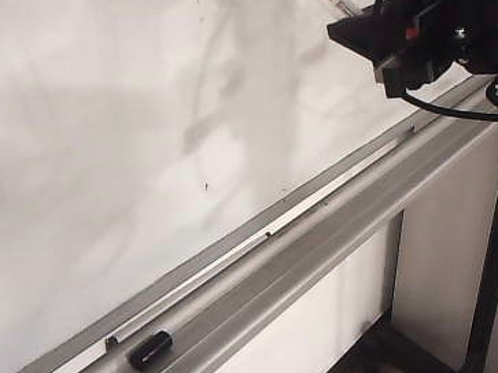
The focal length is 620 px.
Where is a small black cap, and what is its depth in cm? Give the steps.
Pixel: (150, 349)
Edge pixels: (130, 367), (171, 337)
Span in pixels = sqrt((171 - 130)**2 + (367 - 337)**2) = 51 px
Physical span ~ 3.7 cm
Distance = focal length * physical span / span in pixels = 620 * 3.7 / 51 = 45.0 cm
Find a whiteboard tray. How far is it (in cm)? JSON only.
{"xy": [276, 276], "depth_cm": 55.5}
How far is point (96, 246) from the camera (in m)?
0.425
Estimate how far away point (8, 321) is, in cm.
38.9
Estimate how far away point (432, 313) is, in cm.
157.0
